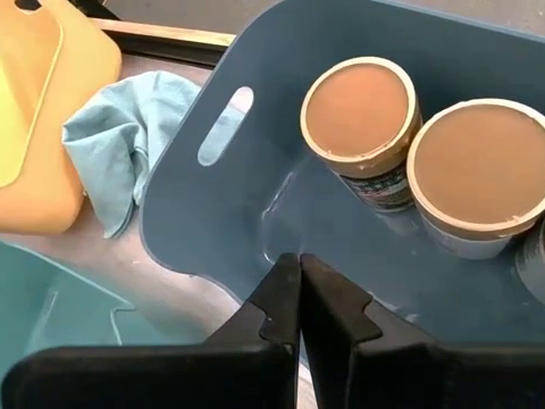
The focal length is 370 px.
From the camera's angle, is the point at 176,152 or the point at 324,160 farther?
the point at 176,152

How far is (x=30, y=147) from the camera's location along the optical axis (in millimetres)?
342

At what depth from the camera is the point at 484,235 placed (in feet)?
0.515

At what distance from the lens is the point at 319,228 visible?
29.7 cm

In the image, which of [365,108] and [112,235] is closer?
[365,108]

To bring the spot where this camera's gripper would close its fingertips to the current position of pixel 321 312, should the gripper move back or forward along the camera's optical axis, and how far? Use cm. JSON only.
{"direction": "back", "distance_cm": 3.2}

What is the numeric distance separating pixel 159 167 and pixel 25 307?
28.8 centimetres

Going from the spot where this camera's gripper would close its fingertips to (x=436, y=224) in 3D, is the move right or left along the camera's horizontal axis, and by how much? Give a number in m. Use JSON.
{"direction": "right", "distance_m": 0.067}

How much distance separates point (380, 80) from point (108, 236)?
33.1 centimetres

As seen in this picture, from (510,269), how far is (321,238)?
0.418ft

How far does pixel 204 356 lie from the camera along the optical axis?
0.034 m

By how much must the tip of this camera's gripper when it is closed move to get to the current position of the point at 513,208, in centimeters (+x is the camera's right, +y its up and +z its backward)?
(8.7, 1.7, -3.7)

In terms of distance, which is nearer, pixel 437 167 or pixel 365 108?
pixel 437 167

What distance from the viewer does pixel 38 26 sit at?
0.443 meters

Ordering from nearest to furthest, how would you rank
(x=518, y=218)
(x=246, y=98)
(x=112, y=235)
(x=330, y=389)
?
(x=330, y=389) < (x=518, y=218) < (x=246, y=98) < (x=112, y=235)

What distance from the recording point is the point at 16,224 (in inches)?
13.71

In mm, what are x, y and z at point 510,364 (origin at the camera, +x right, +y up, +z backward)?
(22, -15, -34)

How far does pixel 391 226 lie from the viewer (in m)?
0.273

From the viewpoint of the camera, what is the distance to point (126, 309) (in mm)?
364

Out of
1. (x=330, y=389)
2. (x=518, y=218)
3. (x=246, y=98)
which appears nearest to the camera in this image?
(x=330, y=389)

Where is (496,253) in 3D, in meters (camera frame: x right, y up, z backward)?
(0.138, -0.030, -0.227)

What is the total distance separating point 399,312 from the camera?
257mm

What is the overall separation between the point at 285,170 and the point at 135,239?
0.187m

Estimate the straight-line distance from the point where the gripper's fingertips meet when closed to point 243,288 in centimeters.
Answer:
14.3

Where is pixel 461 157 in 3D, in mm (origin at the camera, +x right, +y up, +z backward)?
(82, 20, -160)

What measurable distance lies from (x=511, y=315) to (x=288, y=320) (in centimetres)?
22.2

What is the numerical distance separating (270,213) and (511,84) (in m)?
0.193
